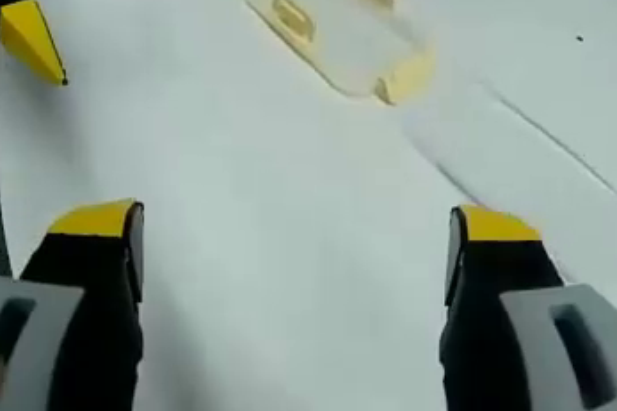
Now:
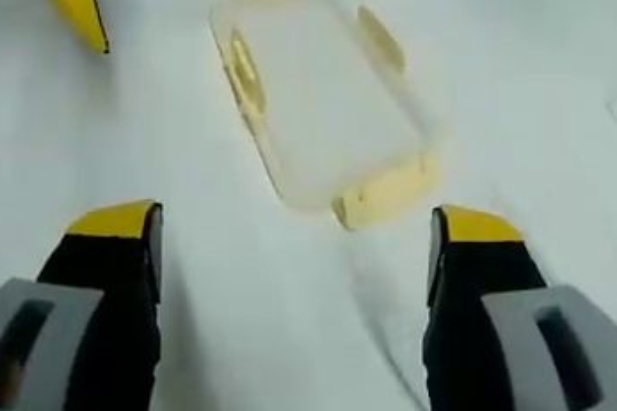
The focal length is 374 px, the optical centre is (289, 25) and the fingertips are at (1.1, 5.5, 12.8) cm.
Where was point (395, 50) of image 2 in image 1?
out of view
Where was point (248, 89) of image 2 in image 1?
[298, 29]
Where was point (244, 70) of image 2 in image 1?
[294, 17]
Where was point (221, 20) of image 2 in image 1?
out of view
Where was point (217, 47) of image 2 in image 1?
[257, 13]
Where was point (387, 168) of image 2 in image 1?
[403, 60]
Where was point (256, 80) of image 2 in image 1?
[307, 20]
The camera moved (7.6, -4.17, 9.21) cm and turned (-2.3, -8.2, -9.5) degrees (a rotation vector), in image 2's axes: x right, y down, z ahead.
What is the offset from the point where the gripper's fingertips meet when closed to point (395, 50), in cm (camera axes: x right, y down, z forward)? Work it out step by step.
Match in image 1: out of view, so can't triangulate
Estimated depth ≈ 24.8 cm
Right of the camera ≈ 7.2 cm
Down from the camera ≈ 1.7 cm
Offset = (right, down, depth) - fingertips = (7.2, 1.7, 24.8) - (1.1, 5.5, 12.8) = (6.1, -3.8, 12.0) cm
Between the fingers? no
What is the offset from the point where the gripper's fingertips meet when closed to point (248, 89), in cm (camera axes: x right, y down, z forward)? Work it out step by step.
Match in image 1: (298, 29)
Lens distortion: small
Without the rotation = (298, 29) rotated by (2.3, 8.2, 9.5) degrees = (352, 20)
Parallax in x = 352 - 248 = 104 px
Pixels from centre = 352 - 289 = 63 px
Depth = (focal length · move right - pixels from centre · move ahead) / parallax = (374 · 7.6 - 63 · 9.21) / 104 = (2842.4 - 580.23) / 104 = 2262.17 / 104 = 21.8 cm
Right of the camera = (x - centre x) · depth / focal length = (248 - 289) · 21.8 / 374 = -2.4 cm
Down from the camera = (y - centre y) · depth / focal length = (89 - 25) · 21.8 / 374 = 3.7 cm
Offset = (right, down, depth) - fingertips = (-2.4, 3.7, 21.8) - (1.1, 5.5, 12.8) = (-3.5, -1.8, 9.0) cm
Between the fingers? no
